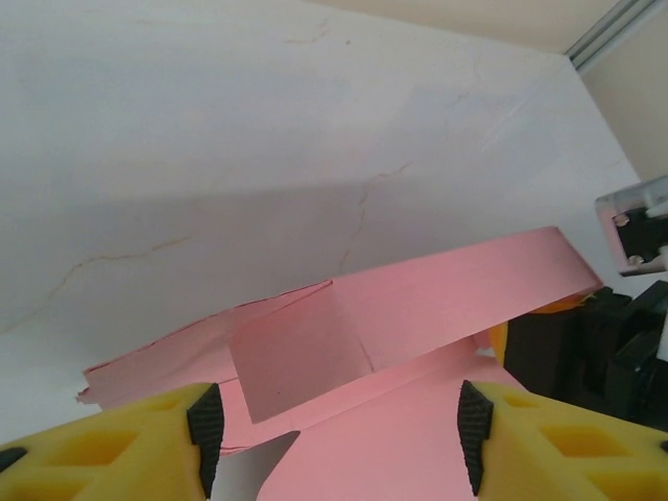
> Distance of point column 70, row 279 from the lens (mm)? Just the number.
249
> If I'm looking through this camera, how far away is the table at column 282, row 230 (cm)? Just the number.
32.2
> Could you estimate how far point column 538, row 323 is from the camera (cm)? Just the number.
22.1
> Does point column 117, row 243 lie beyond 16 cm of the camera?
Yes
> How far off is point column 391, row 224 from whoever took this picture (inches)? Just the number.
14.5
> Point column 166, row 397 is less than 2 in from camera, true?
No
